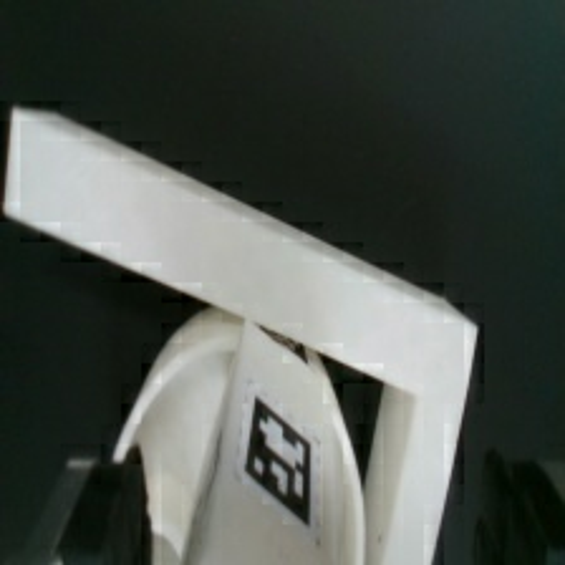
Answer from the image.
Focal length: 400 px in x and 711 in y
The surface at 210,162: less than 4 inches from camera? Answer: nope
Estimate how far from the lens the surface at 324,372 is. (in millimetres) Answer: The surface at 324,372 sits about 159 millimetres away.
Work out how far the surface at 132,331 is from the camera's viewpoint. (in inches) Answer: Looks like 6.6 inches.
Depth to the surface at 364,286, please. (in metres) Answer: The depth is 0.147 metres.
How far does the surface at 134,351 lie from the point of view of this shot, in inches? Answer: Maybe 6.7 inches.
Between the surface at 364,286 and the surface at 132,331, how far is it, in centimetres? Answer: 9.7 centimetres
